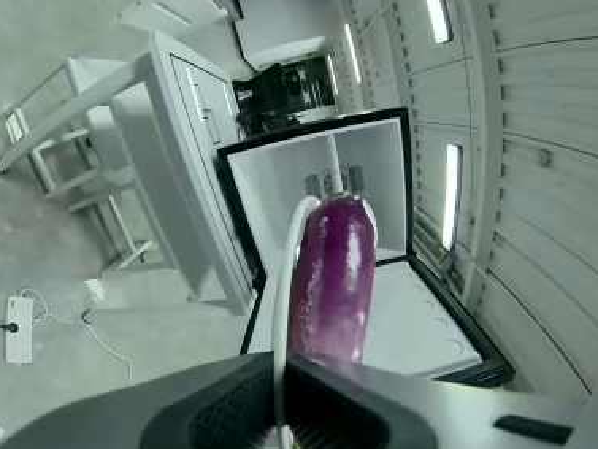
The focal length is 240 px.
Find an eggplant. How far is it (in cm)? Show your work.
Pixel: (332, 278)
Endpoints: (293, 269), (372, 281)
Size in pixels = sqrt((372 - 293)**2 + (281 - 269)**2) = 80 px
Actual size ~ 4.2 cm
Distance from the camera = focal length * actual size / size in pixels = 240 * 4.2 / 80 = 12.6 cm
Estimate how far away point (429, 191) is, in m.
3.309
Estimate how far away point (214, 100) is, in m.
0.647
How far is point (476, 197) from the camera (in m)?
2.159
